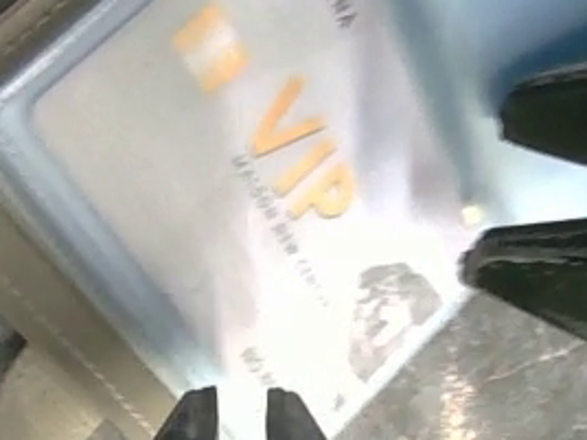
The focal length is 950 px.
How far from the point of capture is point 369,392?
18.1 cm

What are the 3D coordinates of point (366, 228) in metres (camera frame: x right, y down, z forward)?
(0.012, 0.002, 0.165)

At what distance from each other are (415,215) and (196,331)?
4.6 cm

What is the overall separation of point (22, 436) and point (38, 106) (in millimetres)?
56

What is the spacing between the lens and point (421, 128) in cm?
16.4

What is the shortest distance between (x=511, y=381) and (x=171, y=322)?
0.11m

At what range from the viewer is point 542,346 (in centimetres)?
23.1

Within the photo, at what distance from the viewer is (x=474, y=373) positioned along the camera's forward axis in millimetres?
218

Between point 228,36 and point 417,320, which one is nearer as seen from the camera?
point 228,36

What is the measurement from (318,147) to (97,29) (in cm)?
4.2

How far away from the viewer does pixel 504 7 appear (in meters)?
0.16

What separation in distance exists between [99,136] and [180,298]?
0.104ft

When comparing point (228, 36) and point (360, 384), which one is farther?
point (360, 384)

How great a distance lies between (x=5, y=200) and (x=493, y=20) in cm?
8.6

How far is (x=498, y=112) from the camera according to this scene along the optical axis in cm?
17.4

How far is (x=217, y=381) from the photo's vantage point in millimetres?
160

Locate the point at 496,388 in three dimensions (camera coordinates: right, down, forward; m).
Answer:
(0.048, 0.040, 0.225)

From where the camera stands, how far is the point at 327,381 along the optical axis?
0.17m

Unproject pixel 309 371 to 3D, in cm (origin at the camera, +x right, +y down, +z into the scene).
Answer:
(0.3, 2.8, 17.1)

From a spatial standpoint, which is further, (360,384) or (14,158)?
(360,384)

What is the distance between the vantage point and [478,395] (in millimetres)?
221
